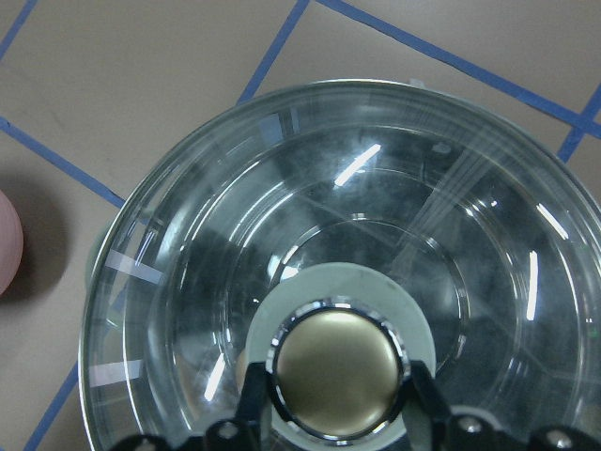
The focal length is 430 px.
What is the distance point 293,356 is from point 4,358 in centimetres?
35.5

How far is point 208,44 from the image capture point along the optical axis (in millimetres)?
381

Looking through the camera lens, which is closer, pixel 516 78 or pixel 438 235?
pixel 438 235

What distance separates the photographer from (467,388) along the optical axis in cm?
25.7

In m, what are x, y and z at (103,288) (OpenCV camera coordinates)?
(-0.099, 0.032, 0.211)

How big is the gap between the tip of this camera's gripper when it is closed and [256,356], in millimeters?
31

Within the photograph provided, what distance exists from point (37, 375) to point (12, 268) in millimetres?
96

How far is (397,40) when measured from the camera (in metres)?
0.356

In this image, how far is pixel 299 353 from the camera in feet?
0.474

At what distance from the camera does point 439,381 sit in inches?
10.39

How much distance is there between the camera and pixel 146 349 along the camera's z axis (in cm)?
22.4

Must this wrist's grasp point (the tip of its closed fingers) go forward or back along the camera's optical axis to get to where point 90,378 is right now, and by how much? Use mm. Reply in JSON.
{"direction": "forward", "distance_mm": 39}

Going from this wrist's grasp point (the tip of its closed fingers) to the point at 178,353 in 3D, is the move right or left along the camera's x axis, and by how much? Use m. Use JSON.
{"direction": "left", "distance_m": 0.081}

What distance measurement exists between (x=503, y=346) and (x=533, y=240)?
64 mm

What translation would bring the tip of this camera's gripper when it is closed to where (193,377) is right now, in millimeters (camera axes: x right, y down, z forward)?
(-73, 26, 81)

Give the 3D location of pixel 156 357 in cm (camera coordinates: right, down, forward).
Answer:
(-7.9, 7.1, 22.7)

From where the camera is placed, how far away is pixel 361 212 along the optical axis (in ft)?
0.900

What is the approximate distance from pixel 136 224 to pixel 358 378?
137mm

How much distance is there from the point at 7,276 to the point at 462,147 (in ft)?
1.153

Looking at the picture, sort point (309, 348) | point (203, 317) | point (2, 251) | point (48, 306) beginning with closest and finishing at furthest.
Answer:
point (309, 348), point (203, 317), point (2, 251), point (48, 306)

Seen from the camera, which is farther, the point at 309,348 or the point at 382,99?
the point at 382,99

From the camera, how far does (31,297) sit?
377 millimetres

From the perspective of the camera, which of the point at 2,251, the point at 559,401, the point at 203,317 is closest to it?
the point at 559,401

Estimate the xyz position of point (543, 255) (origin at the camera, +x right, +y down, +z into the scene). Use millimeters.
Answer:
(121, 17, 221)

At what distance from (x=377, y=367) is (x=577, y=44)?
32.5 centimetres

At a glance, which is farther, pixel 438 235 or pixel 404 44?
pixel 404 44

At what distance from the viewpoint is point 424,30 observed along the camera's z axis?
1.159 feet
